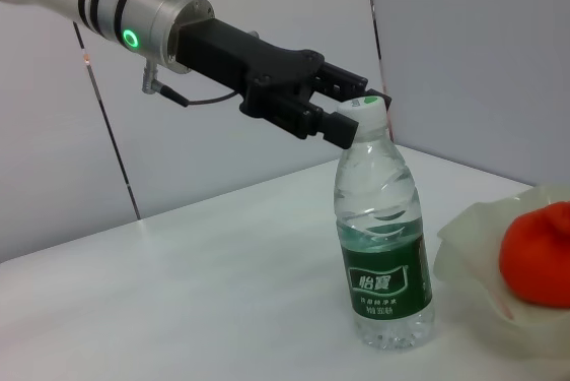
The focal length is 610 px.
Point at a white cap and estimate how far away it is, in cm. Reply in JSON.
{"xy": [368, 112], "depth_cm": 39.1}
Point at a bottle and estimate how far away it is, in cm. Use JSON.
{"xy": [377, 209], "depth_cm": 40.7}
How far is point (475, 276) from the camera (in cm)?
46.9
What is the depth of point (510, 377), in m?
0.40
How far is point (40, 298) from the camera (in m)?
0.68
